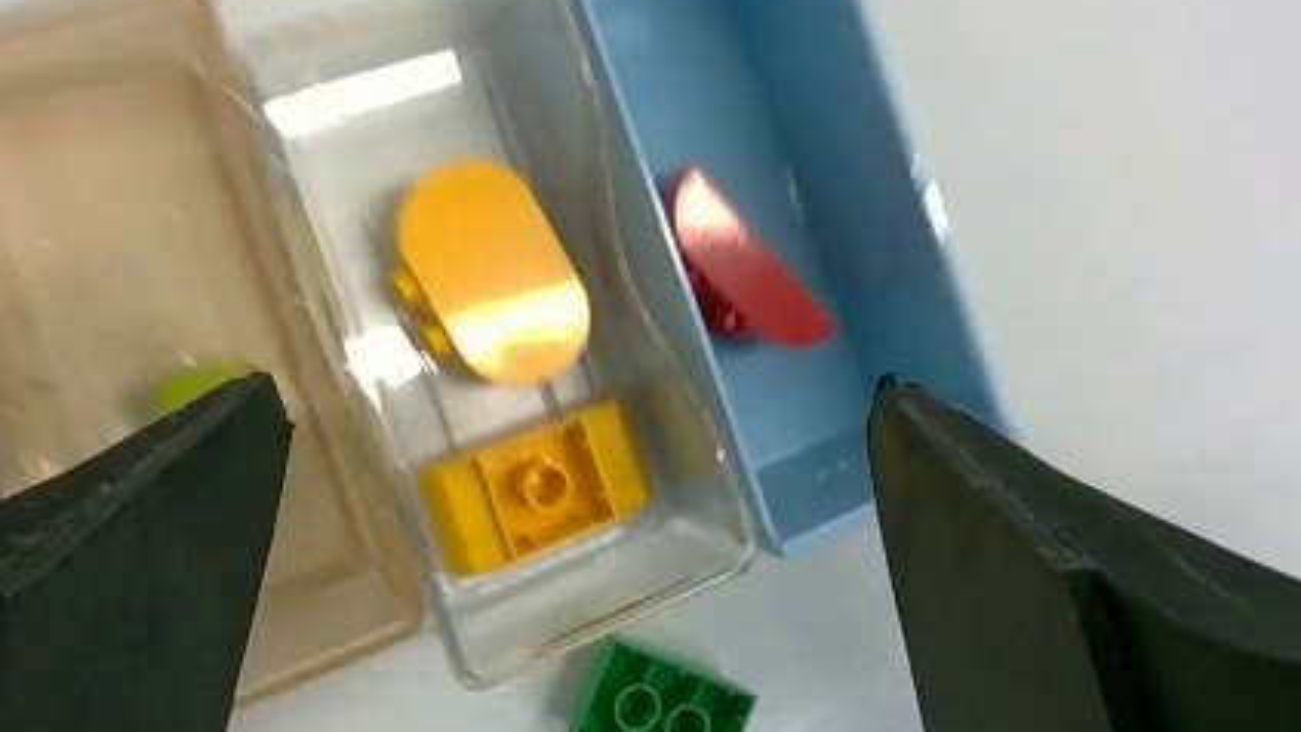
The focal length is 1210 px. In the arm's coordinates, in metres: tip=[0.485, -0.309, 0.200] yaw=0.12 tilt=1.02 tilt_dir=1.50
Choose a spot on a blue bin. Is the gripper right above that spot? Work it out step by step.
Blue bin: pixel (733, 59)
Spot straight below the gripper: (397, 402)
Error right in the picture ≈ 0.099 m
Error up in the picture ≈ 0.103 m
Picture right, in the arm's axes = (cos(yaw), sin(yaw)) = (cos(0.12), sin(0.12)) = (0.993, 0.120)
Picture up, in the arm's axes = (-sin(yaw), cos(yaw)) = (-0.120, 0.993)
Move = error right × picture right + error up × picture up = 0.099 × (0.993, 0.120) + 0.103 × (-0.120, 0.993) = (0.086, 0.114) m
Goal = tip + move = (0.485, -0.309) + (0.086, 0.114) = (0.571, -0.195) m
Distance to move = √(0.086² + 0.114²) = 0.143 m
Lined up (within 0.02 m)? 0.143 ≥ 0.02, so no
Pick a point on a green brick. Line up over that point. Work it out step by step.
Green brick: pixel (665, 721)
Spot straight below the gripper: (397, 402)
Error right in the picture ≈ 0.073 m
Error up in the picture ≈ -0.088 m
Picture right, in the arm's axes = (cos(yaw), sin(yaw)) = (cos(0.12), sin(0.12)) = (0.993, 0.120)
Picture up, in the arm's axes = (-sin(yaw), cos(yaw)) = (-0.120, 0.993)
Move = error right × picture right + error up × picture up = 0.073 × (0.993, 0.120) + (-0.088) × (-0.120, 0.993) = (0.083, -0.079) m
Goal = tip + move = (0.485, -0.309) + (0.083, -0.079) = (0.568, -0.388) m
Distance to move = √(0.083² + (-0.079)²) = 0.115 m
Lined up already (within 0.02 m)? 0.115 ≥ 0.02, so no
